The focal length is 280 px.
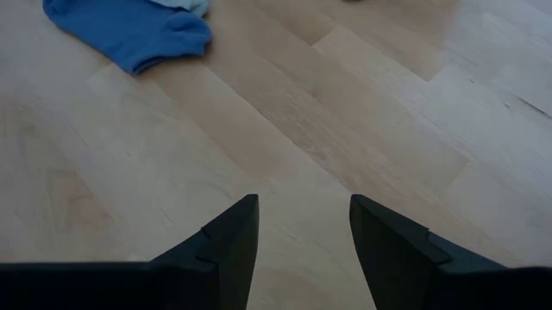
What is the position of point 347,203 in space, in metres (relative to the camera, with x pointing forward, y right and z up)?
(0.206, 0.051, -0.035)

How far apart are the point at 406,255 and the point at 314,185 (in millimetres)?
144

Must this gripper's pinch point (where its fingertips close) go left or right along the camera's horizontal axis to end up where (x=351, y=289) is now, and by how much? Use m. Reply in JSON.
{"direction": "right", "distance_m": 0.038}

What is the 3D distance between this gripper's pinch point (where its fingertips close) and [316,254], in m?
0.097

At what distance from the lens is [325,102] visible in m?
0.242

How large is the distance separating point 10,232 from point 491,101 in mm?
395

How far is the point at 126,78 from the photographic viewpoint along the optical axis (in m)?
0.248

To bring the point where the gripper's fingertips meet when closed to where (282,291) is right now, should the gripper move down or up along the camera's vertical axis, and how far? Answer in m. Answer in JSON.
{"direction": "down", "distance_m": 0.070}

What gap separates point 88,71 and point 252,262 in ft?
0.835

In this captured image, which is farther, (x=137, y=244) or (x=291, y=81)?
(x=291, y=81)

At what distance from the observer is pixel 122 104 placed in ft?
0.774

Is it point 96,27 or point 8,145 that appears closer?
point 8,145

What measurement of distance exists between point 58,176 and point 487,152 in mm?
340

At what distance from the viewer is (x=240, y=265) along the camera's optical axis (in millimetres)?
73

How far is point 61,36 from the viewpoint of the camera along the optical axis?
0.268 meters

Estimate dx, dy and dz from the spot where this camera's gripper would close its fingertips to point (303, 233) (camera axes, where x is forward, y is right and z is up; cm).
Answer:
(8.7, 0.7, -3.6)

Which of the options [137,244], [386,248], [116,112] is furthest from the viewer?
[116,112]

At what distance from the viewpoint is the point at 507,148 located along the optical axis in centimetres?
23.0

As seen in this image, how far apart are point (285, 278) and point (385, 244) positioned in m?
0.124

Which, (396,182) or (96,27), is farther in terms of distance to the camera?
(96,27)

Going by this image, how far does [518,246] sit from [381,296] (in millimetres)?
187

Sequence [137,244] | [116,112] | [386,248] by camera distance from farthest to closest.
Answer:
[116,112] > [137,244] > [386,248]

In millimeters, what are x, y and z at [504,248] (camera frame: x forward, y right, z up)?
(197, 162, -66)

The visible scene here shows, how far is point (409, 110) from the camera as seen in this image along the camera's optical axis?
0.794ft

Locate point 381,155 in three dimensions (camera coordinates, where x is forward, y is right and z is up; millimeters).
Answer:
(223, 83, 1)

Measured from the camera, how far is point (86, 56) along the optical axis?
25.8 centimetres

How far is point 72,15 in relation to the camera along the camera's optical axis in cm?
27.4
